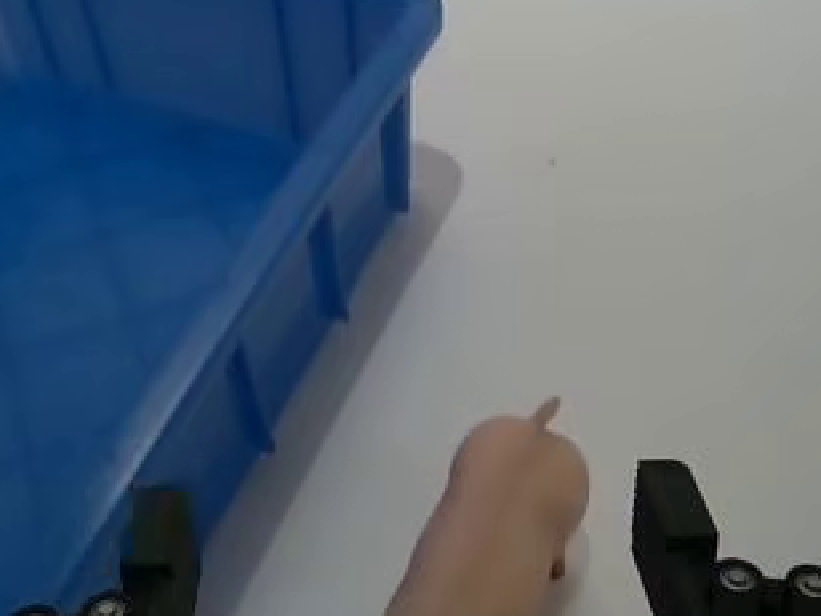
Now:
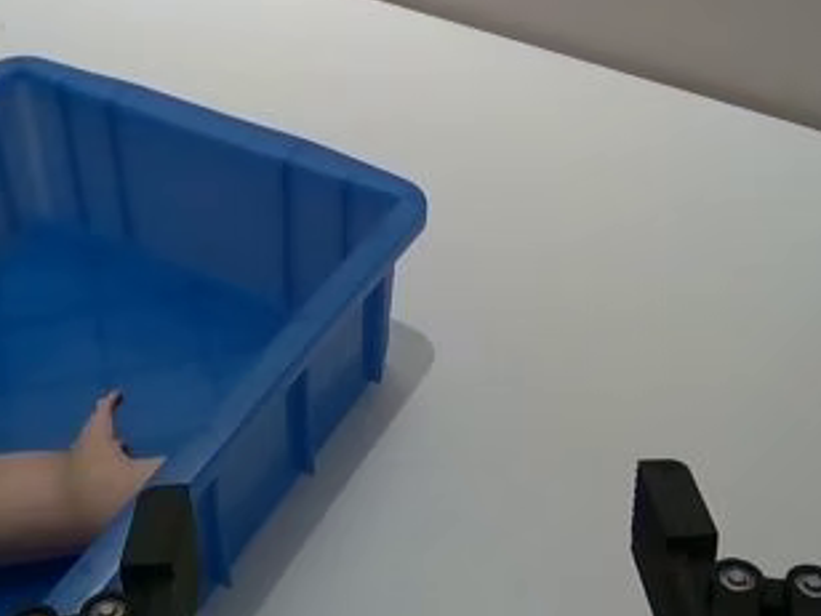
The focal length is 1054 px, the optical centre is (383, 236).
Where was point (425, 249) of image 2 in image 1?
[443, 54]
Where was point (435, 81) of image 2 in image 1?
out of view
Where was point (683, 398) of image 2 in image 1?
[743, 196]
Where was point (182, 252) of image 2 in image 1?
[170, 92]
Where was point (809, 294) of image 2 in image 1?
out of view
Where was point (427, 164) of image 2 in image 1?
out of view
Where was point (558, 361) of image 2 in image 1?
[600, 169]
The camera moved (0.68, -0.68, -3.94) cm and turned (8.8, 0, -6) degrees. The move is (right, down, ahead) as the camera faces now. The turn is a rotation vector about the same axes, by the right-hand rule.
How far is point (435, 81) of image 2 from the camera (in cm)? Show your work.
In image 1: out of view, so can't triangulate
Estimated depth ≈ 52.9 cm
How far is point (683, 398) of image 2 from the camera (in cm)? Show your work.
In image 1: (743, 196)
Lens distortion: small
With the camera's turn undone = (743, 196) rotated by (-8.8, 0, 6) degrees = (740, 397)
Parallax in x = 740 - 683 = 57 px
Pixels from centre = 740 - 383 = 357 px
Depth = (focal length × move right - pixels from centre × move ahead) / parallax = (1054 × 0.68 - 357 × (-3.94)) / 57 = (716.72 - (-1406.58)) / 57 = 2123.3 / 57 = 37.3 cm
